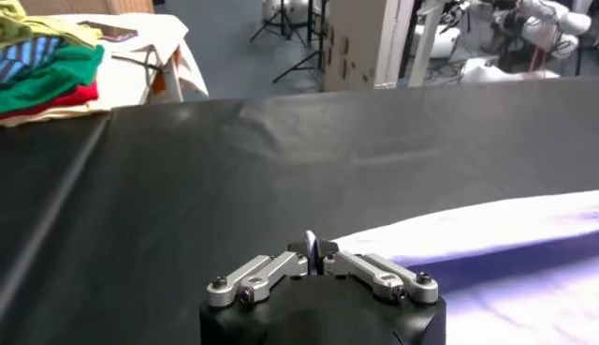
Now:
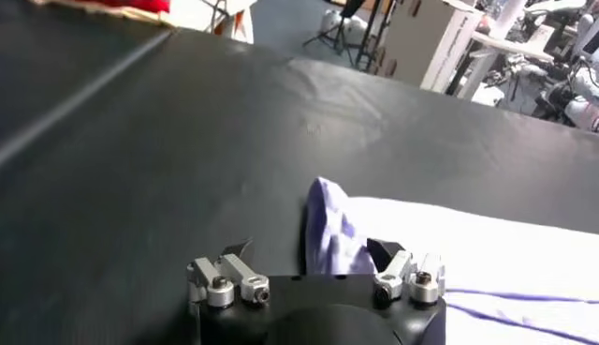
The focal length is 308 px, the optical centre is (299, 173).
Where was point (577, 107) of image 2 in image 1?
[532, 29]
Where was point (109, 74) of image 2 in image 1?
[52, 211]
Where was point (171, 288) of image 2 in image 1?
out of view
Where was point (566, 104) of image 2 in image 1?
[521, 29]
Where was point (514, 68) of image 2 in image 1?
[462, 6]
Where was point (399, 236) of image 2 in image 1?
hidden
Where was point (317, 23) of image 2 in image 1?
[259, 12]
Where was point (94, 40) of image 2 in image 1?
[26, 167]
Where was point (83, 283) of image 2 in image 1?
out of view
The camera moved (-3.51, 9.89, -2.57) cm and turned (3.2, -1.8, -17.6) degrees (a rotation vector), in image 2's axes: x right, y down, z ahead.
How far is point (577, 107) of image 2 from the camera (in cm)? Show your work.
Match in image 1: (532, 29)
Lens distortion: small
Without the rotation = (532, 29) rotated by (-3.2, 1.8, 17.6) degrees = (574, 124)
Shift in y = 124 − 107 = 17 px
Pixels from centre = 124 − 173 = -49 px
Depth = (focal length × move down − pixels from centre × move ahead) ÷ shift = (308 × 9.89 − (-49) × (-2.57)) ÷ 17 = (3046.12 − 125.93) ÷ 17 = 2920.19 ÷ 17 = 171.8 cm
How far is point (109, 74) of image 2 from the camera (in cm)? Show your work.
Match in image 1: (52, 211)
Lens distortion: small
Without the rotation = (52, 211) rotated by (-3.2, 1.8, 17.6) degrees = (65, 154)
Shift in y = 154 − 74 = 80 px
Pixels from centre = 154 − 173 = -19 px
Depth = (focal length × move down − pixels from centre × move ahead) ÷ shift = (308 × 9.89 − (-19) × (-2.57)) ÷ 80 = (3046.12 − 48.83) ÷ 80 = 2997.29 ÷ 80 = 37.5 cm
